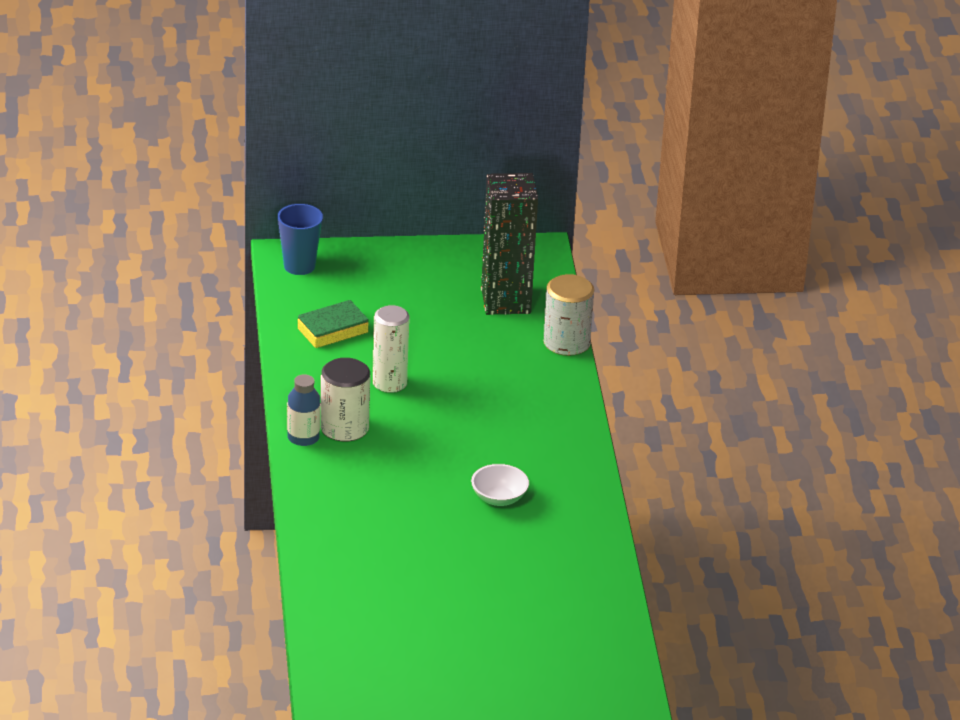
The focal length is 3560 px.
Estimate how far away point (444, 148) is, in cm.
576.1
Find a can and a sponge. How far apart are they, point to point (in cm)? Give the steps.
Can: at (391, 349), depth ~ 545.1 cm
Sponge: at (333, 323), depth ~ 560.2 cm
Offset in the image plane ~ 10.4 cm
Depth offset = 560.2 - 545.1 = 15.1 cm
Straight-line distance = sqrt(offset in the image plane**2 + depth offset**2) = sqrt(10.4**2 + 15.1**2) = 18.3 cm
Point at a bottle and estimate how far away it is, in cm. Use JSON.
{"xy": [303, 412], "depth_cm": 535.1}
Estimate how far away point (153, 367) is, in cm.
656.2
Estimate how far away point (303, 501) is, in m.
5.28
